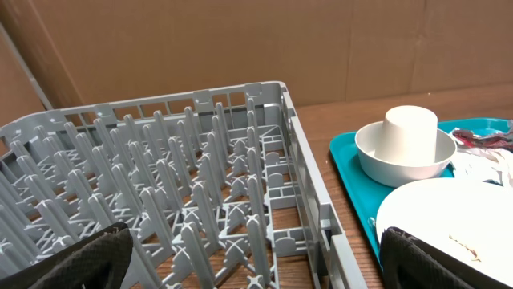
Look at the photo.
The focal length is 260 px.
Which way should the end effector shift to line up with the teal serving tray seen at 367,193, left or right?
A) left
B) right
B
Which way should the end effector shift to line up with the smooth white bowl seen at 394,175, left or right?
A) left
B) right
B
Give the along-axis distance from the fingertip plane to the smooth white bowl seen at 394,175.
A) 107 millimetres
B) 197 millimetres
B
Along the gripper's pointing direction, how far is the fingertip plane from the teal serving tray seen at 367,193?
A) 202 millimetres
B) 137 millimetres
A
